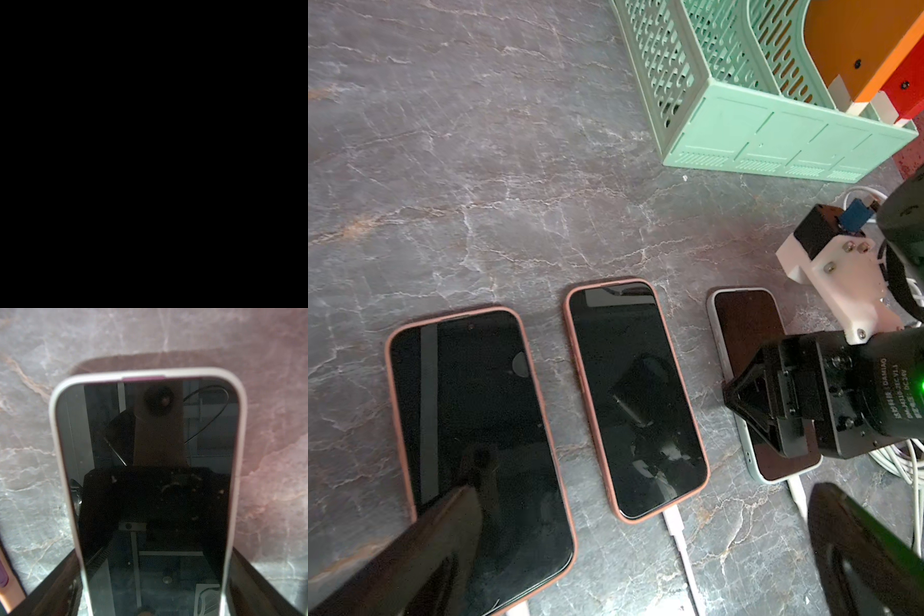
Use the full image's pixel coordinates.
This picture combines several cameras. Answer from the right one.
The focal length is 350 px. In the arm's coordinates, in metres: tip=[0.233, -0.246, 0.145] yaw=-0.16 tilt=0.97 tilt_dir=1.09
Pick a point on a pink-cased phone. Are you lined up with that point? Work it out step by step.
Pink-cased phone: at (635, 395)
Where the gripper would land, going straight down: (549, 487)
Offset right in the picture ≈ 0.054 m
Offset up in the picture ≈ 0.054 m
Picture right, in the arm's axes = (cos(yaw), sin(yaw)) = (cos(-0.16), sin(-0.16)) = (0.987, -0.159)
Picture up, in the arm's axes = (-sin(yaw), cos(yaw)) = (0.159, 0.987)
Move = offset right × picture right + offset up × picture up = 0.054 × (0.987, -0.159) + 0.054 × (0.159, 0.987) = (0.062, 0.045) m
Goal = tip + move = (0.233, -0.246) + (0.062, 0.045) = (0.295, -0.201) m
Length of the move = √(0.062² + 0.045²) = 0.077 m
Lined up (within 0.02 m)? 0.077 ≥ 0.02, so no
